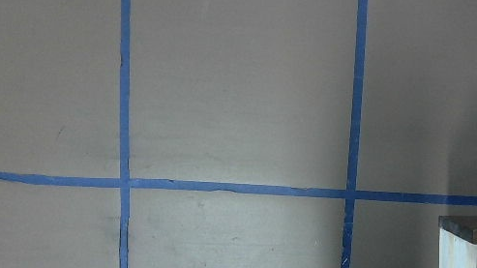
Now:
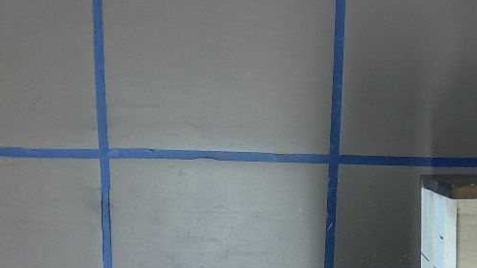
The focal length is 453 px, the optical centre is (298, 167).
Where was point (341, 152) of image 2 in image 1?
[357, 188]
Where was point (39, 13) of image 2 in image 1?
[69, 46]
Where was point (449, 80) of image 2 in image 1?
[465, 121]
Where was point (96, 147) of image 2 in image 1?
[117, 177]
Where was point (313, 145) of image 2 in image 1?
[331, 180]
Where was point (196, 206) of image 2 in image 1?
[213, 237]
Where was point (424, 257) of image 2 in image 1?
out of view
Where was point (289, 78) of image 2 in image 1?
[309, 115]
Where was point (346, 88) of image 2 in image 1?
[364, 126]
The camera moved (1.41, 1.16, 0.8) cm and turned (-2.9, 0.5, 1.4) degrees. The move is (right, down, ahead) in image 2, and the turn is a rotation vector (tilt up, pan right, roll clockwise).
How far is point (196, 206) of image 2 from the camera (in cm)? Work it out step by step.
Same point in image 1: (213, 237)
Lens distortion: small
Corrected for the turn = (213, 237) rotated by (2.9, -0.5, -1.4) degrees = (211, 216)
Parallax in x = 211 - 196 = 15 px
Pixels from centre = 211 - 298 = -87 px
Depth = (focal length × move right - pixels from centre × move ahead) / parallax = (453 × 1.41 - (-87) × 0.8) / 15 = (638.73 - (-69.6)) / 15 = 708.33 / 15 = 47.2 cm
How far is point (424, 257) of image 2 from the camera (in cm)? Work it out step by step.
Same point in image 1: out of view, so can't triangulate
Depth ≈ 35.6 cm
